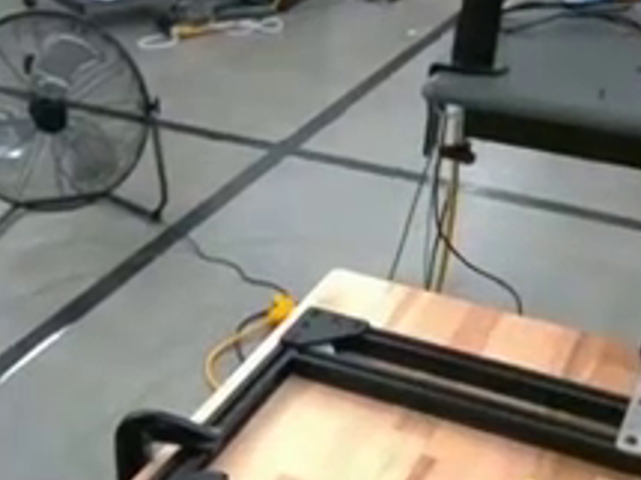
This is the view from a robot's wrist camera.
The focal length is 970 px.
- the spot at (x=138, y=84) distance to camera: 295.8 cm
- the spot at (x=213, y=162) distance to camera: 332.3 cm
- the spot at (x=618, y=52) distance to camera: 115.0 cm
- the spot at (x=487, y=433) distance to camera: 76.4 cm
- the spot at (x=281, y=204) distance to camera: 305.9 cm
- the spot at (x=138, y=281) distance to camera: 264.6 cm
